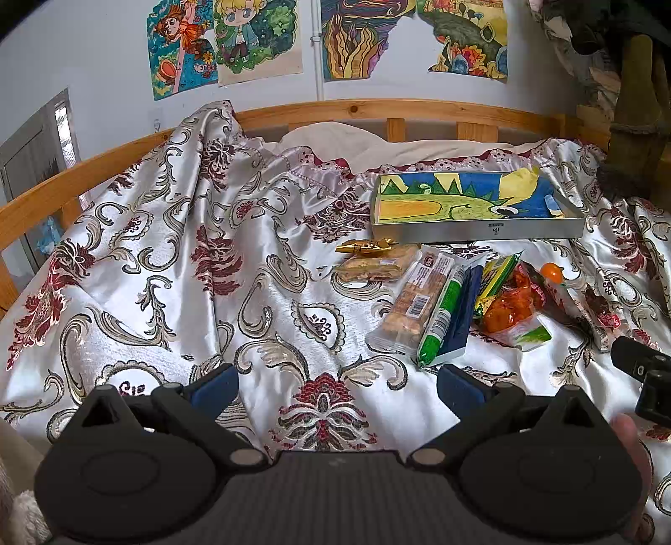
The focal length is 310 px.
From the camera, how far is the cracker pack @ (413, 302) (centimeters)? Roughly 29.8 centimeters.
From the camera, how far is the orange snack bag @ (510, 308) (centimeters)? Roughly 26.5 centimeters.
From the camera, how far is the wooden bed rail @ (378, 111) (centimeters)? Roughly 69.9 centimeters.
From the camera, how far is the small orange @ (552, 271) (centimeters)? Roughly 32.1 centimeters.
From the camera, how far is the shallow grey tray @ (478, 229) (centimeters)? Roughly 41.0 centimeters.
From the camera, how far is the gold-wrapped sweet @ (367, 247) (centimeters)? Roughly 36.6 centimeters.
